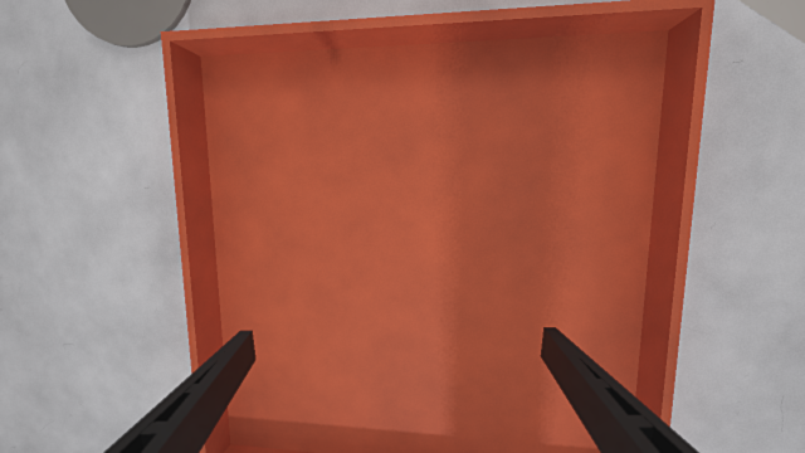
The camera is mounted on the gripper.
What is the tray @ x=437, y=218's position relative to the fingertips, in the tool frame? Measure in millimetres.
right: 24 mm, up: 14 mm, forward: 114 mm

Would the gripper still be short of point x=322, y=223 after advancing 300 mm in the direction it points? Return a boolean.
false

Up or down, and how much, to bring the fingers in line with point x=703, y=395 in the wrist camera picture? Measure in millimetres.
down: 91 mm

How much does the wrist need to advance for the fingertips to be even with point x=650, y=281? Measure in millimetres.
about 87 mm

Tool tip moves 50 mm along its heading. Still short of point x=703, y=395 afterwards? Return a boolean.
true

how much sideways and how much vertical for the gripper to target point x=322, y=223
Measure in millimetres.
left: 50 mm, up: 8 mm

